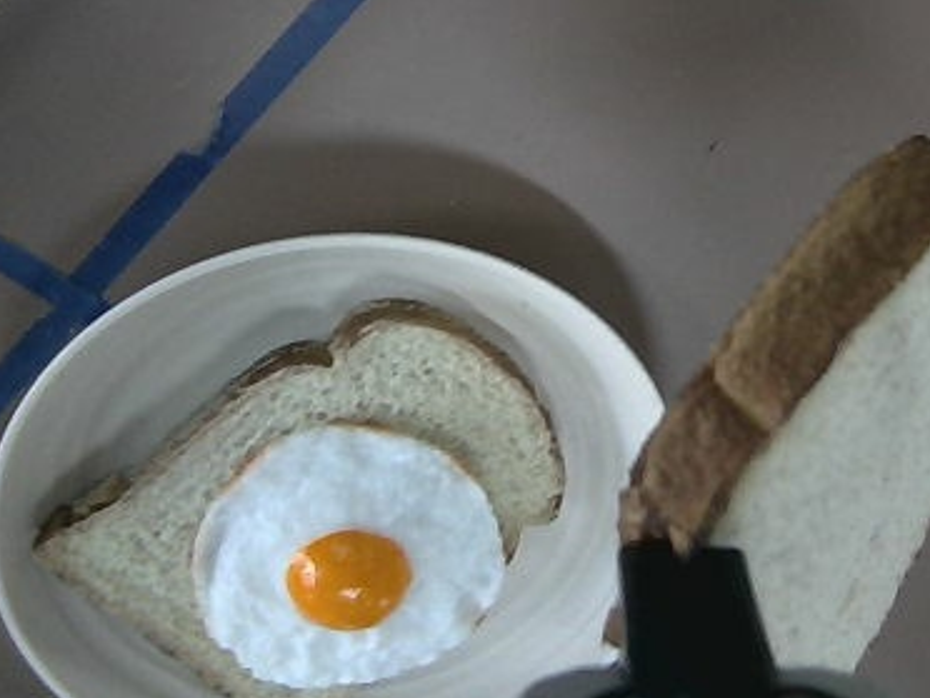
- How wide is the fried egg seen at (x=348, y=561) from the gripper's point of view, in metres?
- About 0.088 metres.
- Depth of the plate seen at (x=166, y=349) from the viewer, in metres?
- About 0.322 metres.
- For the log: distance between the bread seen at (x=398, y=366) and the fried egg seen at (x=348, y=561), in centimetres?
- About 5.9 centimetres.
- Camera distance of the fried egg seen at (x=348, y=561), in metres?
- About 0.336 metres.
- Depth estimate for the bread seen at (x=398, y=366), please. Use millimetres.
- About 331 millimetres.
